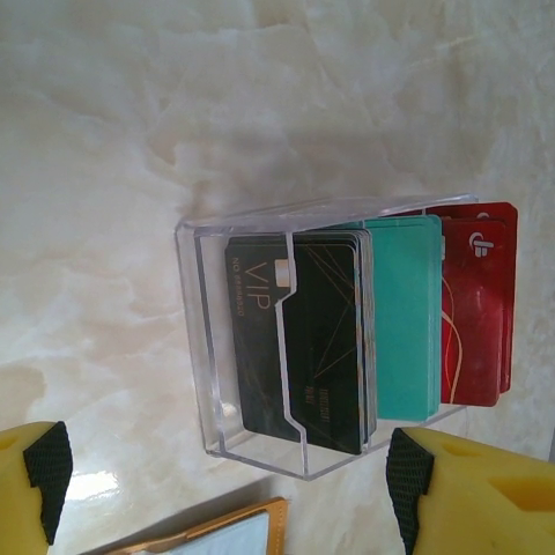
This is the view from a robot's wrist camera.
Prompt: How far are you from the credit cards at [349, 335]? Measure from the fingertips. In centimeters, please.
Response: Close to 9 cm.

